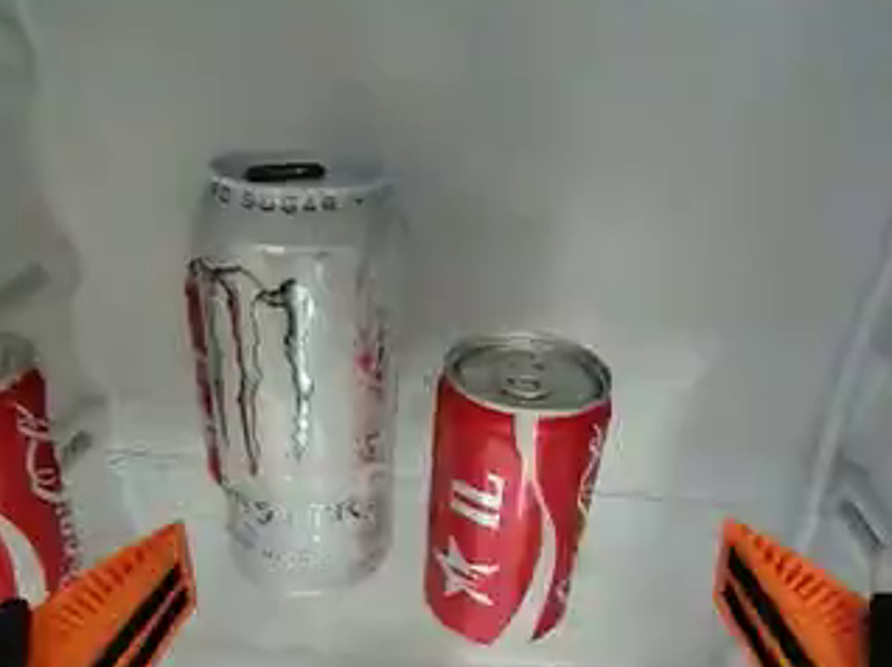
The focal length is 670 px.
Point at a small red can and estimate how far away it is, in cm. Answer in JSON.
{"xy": [517, 486], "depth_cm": 20.6}
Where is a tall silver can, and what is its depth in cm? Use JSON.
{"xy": [295, 368], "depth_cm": 20.5}
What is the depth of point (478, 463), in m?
0.206
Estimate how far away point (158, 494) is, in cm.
36.3
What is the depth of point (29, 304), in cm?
28.1
